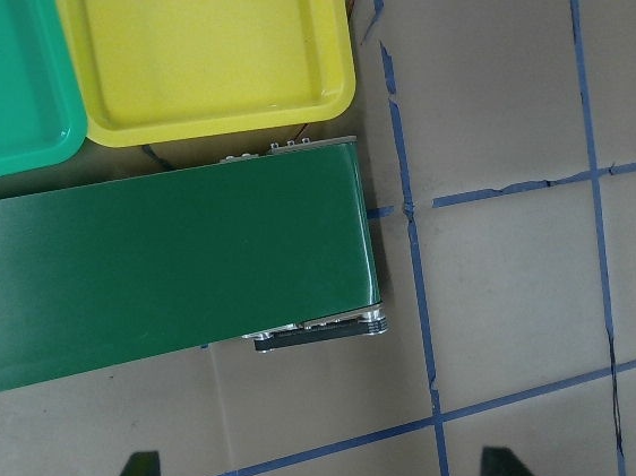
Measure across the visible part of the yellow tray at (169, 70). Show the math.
Actual size ≈ 25.3 cm
Opposite edges: (76, 73), (353, 73)
Size in the image = 353 - 76 = 277 px
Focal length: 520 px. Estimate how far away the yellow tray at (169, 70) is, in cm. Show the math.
Distance = focal length · actual size / size in the image = 520 · 25.3 / 277 = 47.5 cm
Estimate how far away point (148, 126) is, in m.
0.475
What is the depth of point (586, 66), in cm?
59.8
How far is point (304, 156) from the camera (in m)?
0.459
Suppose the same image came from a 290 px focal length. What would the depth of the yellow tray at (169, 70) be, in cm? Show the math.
Distance = focal length · actual size / size in the image = 290 · 25.3 / 277 = 26.5 cm
